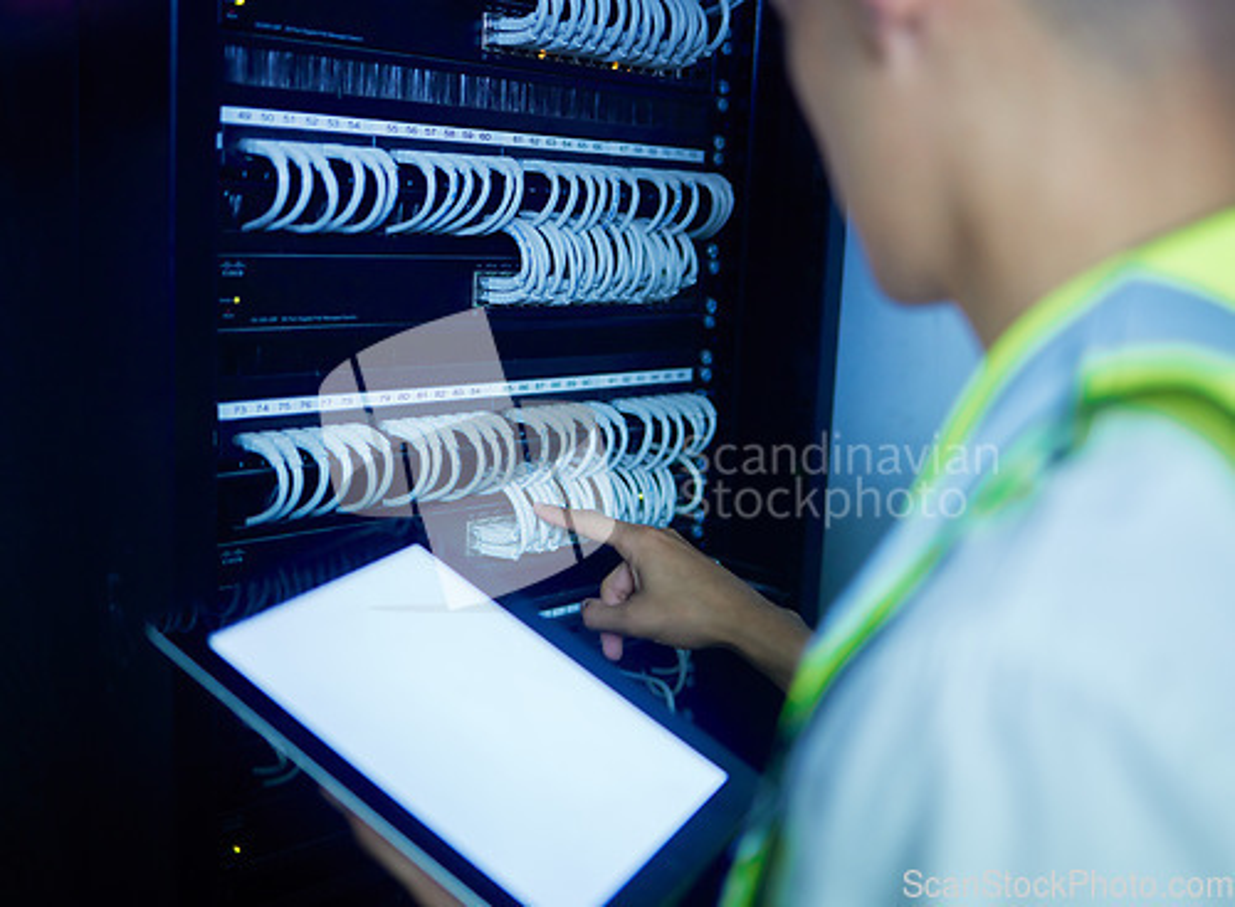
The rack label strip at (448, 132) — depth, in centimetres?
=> 156.7
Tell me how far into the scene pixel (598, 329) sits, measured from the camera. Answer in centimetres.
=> 175.6
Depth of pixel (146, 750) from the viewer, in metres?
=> 1.456
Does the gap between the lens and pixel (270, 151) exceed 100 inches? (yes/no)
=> No.
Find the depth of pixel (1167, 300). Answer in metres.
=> 0.864
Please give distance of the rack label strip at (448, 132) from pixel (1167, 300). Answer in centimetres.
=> 83.6
